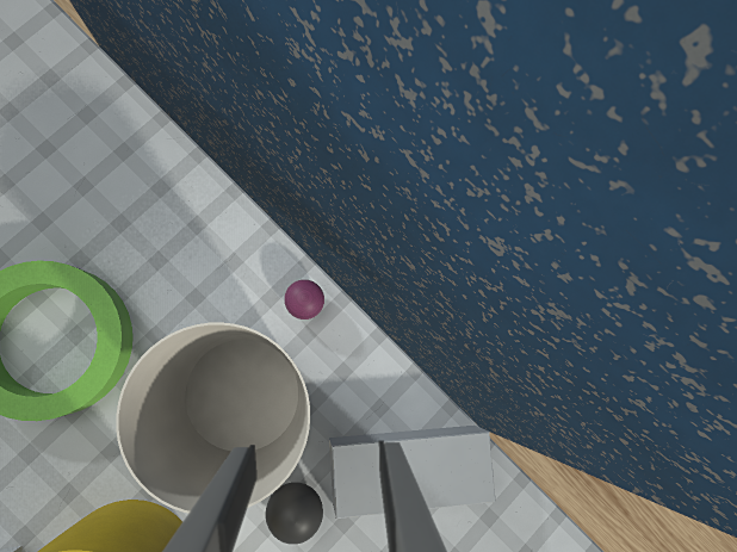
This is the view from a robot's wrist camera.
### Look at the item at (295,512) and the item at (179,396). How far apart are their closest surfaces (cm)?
2.6 centimetres

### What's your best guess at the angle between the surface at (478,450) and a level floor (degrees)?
0 deg

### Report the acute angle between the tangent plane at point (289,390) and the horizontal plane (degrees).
0 deg

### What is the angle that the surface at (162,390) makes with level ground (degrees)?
88 deg

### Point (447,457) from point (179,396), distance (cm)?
19.1 centimetres

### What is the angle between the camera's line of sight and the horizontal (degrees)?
79 deg

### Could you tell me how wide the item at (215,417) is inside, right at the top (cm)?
9.0 centimetres

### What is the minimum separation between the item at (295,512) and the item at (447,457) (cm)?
0.8 centimetres

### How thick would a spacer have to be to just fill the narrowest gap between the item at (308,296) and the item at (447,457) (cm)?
8.9 centimetres

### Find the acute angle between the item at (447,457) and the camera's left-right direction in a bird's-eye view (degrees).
4 deg

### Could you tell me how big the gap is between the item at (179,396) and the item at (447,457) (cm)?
2.8 centimetres

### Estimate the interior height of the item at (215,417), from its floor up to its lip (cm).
12.4 centimetres

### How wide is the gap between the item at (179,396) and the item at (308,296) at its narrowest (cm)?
2.5 centimetres

